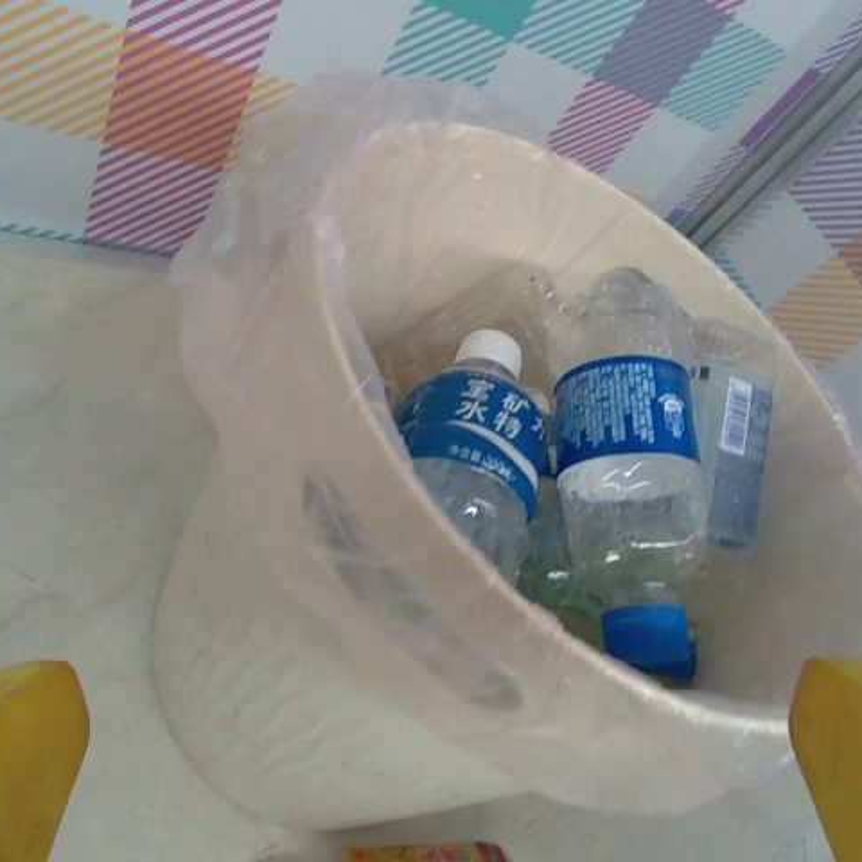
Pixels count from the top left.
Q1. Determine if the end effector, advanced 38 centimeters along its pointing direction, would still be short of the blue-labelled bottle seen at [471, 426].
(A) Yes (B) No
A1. (B) No

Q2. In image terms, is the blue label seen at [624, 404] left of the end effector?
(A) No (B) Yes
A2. (A) No

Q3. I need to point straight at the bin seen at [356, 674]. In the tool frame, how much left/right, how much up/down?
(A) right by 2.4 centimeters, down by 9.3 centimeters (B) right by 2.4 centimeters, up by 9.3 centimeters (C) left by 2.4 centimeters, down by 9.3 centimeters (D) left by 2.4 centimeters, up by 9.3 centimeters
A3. (C) left by 2.4 centimeters, down by 9.3 centimeters

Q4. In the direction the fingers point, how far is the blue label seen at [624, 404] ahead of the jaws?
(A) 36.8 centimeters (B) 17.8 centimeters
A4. (B) 17.8 centimeters

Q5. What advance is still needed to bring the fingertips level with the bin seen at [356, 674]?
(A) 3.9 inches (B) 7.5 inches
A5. (A) 3.9 inches

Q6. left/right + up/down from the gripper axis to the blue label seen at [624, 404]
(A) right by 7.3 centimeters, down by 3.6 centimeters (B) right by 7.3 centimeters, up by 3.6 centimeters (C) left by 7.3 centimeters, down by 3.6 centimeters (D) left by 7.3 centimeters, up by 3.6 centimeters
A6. (A) right by 7.3 centimeters, down by 3.6 centimeters

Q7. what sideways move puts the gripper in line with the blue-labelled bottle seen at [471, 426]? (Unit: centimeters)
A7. Right by 1.5 centimeters

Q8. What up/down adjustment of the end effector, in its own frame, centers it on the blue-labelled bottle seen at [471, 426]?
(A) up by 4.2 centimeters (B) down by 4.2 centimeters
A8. (B) down by 4.2 centimeters

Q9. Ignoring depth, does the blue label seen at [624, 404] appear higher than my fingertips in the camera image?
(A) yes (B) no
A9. (A) yes

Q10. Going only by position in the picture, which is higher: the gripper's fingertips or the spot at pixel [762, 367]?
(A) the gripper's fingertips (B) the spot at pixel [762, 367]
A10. (B) the spot at pixel [762, 367]

